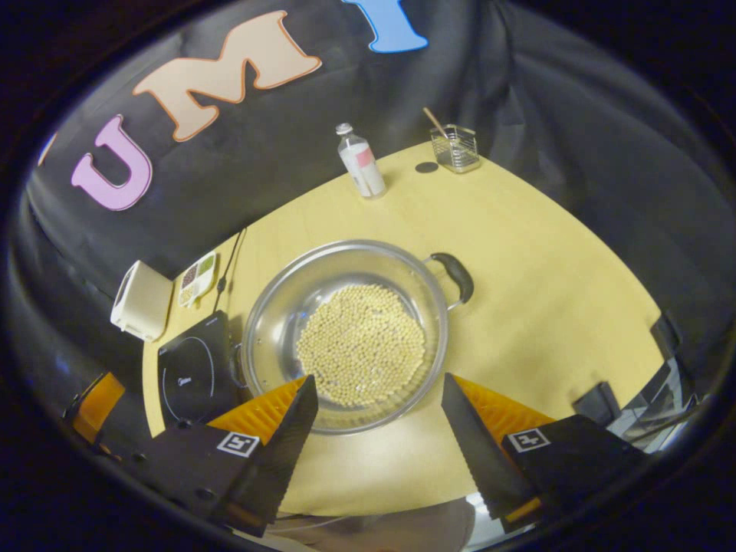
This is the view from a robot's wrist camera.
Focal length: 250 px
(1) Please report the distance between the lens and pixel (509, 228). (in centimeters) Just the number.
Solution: 34.5
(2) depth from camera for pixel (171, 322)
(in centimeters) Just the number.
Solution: 52.1
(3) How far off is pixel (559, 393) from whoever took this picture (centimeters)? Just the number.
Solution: 18.9
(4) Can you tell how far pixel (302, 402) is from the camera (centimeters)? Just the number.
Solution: 11.2
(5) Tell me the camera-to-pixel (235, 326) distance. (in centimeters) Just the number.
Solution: 42.5
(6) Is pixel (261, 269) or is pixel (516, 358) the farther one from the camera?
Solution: pixel (261, 269)
